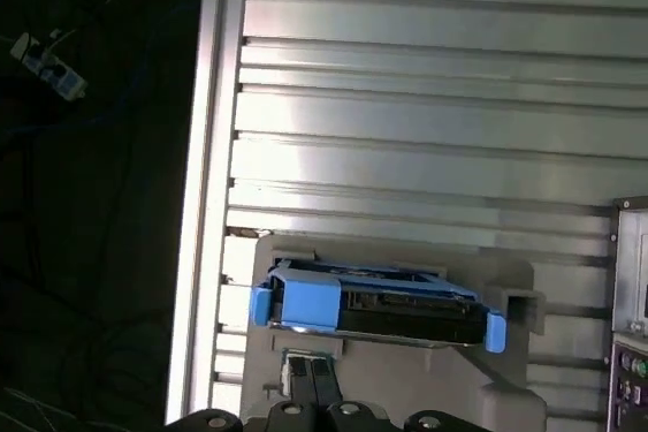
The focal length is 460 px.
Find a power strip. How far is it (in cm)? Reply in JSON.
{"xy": [28, 48], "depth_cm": 124.8}
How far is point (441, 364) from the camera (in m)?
0.33
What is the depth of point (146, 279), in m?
1.22
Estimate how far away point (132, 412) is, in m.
1.22
